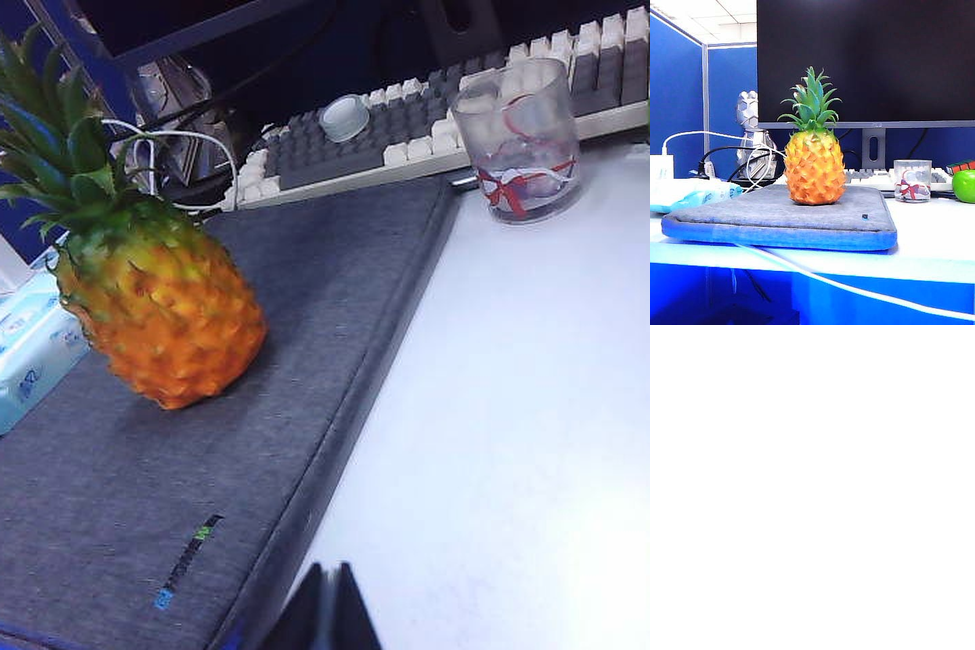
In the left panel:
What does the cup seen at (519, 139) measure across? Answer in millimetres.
72
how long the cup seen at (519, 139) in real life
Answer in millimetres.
114
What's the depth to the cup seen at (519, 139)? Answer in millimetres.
417
